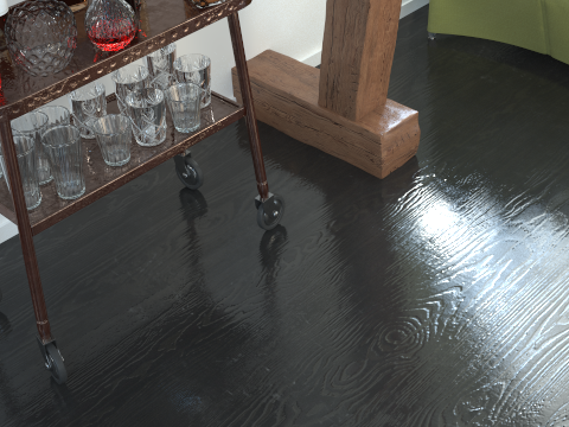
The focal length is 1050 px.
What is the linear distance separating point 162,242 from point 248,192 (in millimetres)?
310

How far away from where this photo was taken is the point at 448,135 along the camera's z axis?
10.6 feet

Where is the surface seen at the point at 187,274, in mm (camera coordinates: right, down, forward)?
(-251, 157, 2769)

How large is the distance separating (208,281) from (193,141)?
397 mm

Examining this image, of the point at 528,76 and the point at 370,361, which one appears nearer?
the point at 370,361

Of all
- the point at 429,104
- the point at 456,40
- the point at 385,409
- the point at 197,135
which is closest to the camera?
the point at 385,409

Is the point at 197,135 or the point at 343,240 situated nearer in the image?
the point at 197,135

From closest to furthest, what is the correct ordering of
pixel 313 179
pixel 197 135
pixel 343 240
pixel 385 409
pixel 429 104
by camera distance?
pixel 385 409 → pixel 197 135 → pixel 343 240 → pixel 313 179 → pixel 429 104

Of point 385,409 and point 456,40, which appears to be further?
point 456,40

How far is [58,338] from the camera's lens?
2.61 meters

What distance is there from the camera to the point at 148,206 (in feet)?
9.90

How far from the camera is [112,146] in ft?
7.96

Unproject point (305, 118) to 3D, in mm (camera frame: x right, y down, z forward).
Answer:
(63, -289, 3166)

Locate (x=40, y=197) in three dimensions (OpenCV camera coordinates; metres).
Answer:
(-0.55, -0.04, 2.37)

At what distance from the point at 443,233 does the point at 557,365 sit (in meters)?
0.54

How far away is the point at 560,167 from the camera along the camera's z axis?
305 cm

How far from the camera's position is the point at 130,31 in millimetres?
2243

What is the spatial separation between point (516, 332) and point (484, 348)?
0.31ft

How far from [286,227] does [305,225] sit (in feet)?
0.17

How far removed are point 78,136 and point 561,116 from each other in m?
1.64

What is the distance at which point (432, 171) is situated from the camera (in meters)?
3.07

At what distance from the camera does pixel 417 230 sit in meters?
2.86

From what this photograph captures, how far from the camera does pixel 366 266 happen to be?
275 cm
